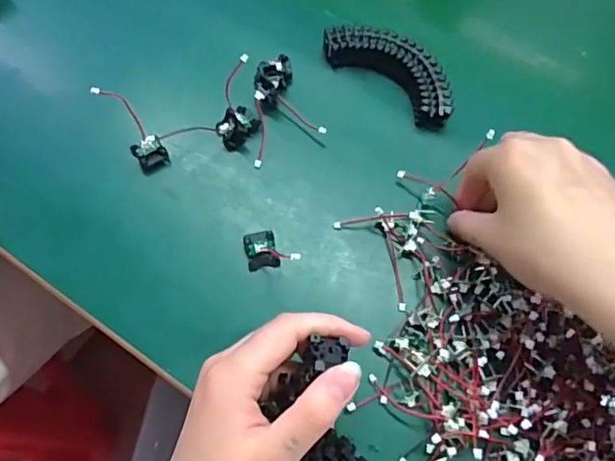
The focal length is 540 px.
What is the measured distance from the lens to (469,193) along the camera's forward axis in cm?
35.4

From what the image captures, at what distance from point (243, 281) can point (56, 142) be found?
7.06 inches

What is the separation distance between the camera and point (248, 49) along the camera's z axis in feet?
1.38

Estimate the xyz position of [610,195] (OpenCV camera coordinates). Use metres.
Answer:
(0.150, -0.017, 0.273)

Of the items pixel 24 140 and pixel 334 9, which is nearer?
pixel 24 140

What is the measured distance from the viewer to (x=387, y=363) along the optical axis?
0.34 metres

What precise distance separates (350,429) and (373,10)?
1.135 ft

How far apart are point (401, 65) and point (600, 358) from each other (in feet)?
0.77

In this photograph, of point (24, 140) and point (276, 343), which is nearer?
point (276, 343)

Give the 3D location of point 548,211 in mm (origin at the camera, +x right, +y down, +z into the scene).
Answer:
(116, -9, 266)

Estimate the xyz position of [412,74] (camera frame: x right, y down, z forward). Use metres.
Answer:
(0.076, -0.113, 0.393)

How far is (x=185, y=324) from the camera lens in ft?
1.14

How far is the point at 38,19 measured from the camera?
1.441 ft

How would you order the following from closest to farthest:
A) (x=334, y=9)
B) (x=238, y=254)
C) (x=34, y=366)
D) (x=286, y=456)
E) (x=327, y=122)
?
1. (x=286, y=456)
2. (x=238, y=254)
3. (x=327, y=122)
4. (x=334, y=9)
5. (x=34, y=366)

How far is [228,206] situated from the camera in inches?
14.66

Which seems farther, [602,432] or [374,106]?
[374,106]

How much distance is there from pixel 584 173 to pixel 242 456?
22.0 centimetres

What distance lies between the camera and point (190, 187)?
37.8 cm

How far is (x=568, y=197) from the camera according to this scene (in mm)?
268

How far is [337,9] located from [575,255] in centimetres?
29.8

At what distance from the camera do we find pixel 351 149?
39.7 centimetres

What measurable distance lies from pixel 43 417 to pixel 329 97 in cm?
80.1

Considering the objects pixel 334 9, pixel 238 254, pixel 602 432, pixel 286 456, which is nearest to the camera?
pixel 286 456
